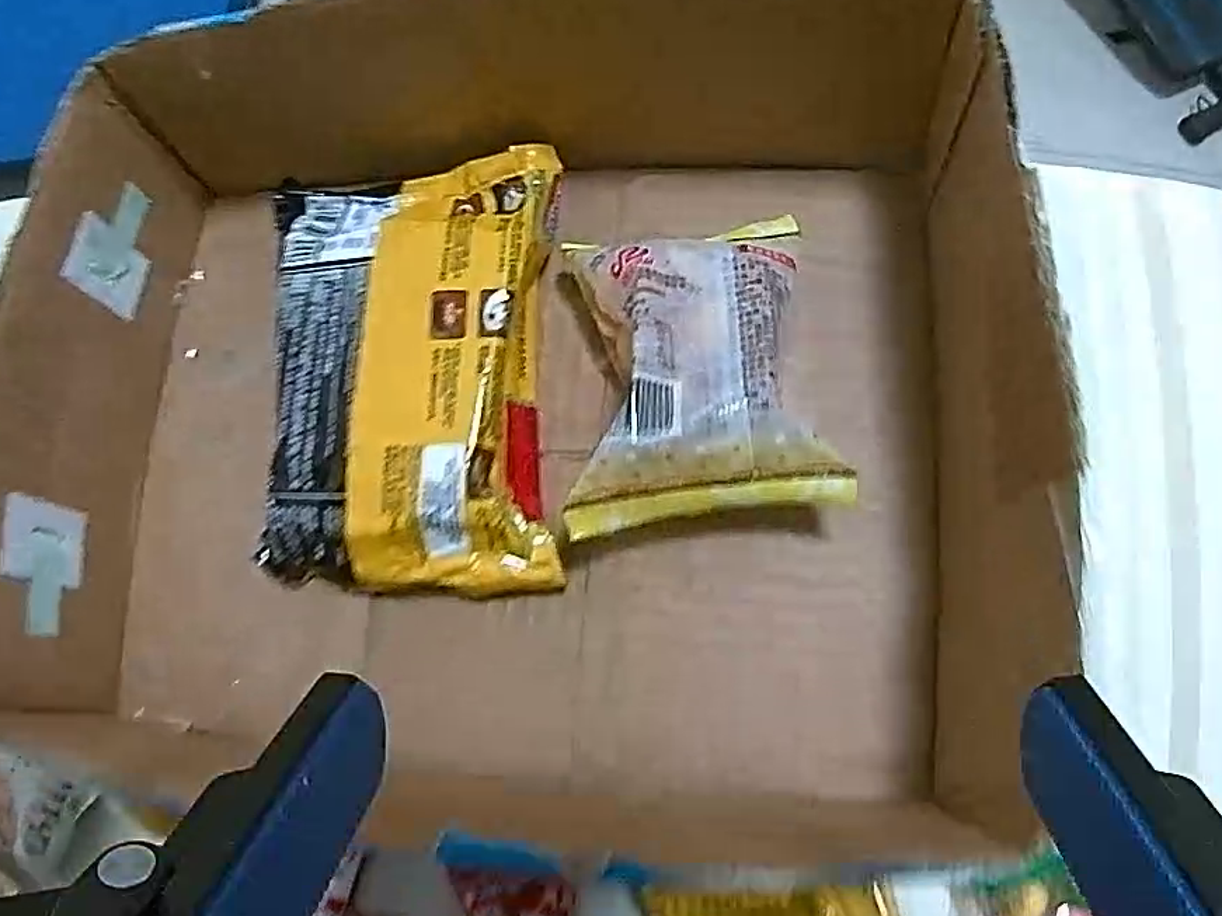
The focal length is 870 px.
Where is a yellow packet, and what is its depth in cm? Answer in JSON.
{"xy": [444, 421], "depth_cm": 28.2}
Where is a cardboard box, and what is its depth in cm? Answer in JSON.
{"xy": [779, 693], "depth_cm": 28.6}
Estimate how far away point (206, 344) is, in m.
0.33
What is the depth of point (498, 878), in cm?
27.7
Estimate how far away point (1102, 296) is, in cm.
32.6
